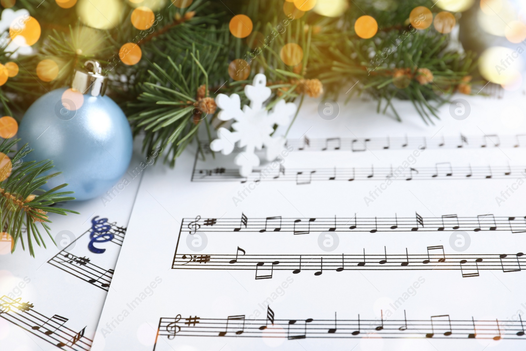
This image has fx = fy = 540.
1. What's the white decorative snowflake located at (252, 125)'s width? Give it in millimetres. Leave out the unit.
39
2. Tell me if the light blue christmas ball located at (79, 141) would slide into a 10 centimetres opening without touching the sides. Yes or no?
yes
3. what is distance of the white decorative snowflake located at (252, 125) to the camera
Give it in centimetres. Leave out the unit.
29.4
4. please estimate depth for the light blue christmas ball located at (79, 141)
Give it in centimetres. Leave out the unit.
26.3
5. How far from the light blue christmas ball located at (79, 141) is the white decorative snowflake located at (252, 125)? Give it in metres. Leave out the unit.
0.091
